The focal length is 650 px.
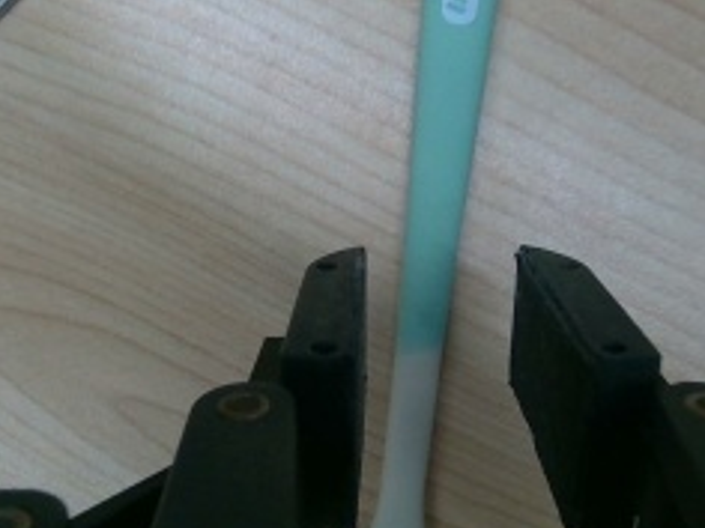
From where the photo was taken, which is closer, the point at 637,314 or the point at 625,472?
the point at 625,472

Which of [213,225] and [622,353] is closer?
[622,353]

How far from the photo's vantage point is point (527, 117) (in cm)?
13.2

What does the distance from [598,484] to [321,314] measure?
0.128 feet

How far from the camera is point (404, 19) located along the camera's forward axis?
134 mm

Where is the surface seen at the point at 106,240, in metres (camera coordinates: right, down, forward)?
(-0.052, -0.005, 0.140)

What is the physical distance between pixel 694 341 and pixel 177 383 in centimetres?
10.8

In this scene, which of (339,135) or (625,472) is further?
(339,135)

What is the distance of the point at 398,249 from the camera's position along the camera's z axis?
0.443 ft

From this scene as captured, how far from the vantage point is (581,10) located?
13.1 cm

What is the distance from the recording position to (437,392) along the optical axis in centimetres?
13.5

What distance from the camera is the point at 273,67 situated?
13.6 centimetres

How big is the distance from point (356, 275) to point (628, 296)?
6.8 centimetres

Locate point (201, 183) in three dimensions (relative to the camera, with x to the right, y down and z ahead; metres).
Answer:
(-0.031, -0.017, 0.138)

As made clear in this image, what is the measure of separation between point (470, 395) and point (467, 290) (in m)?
0.022

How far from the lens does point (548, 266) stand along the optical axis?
0.308 feet

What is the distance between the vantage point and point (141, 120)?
0.139 m

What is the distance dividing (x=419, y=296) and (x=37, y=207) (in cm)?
8.3

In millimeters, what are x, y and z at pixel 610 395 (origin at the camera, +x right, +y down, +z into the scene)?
(29, 15, 71)

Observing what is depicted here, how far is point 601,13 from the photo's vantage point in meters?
0.131

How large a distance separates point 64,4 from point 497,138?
96 millimetres
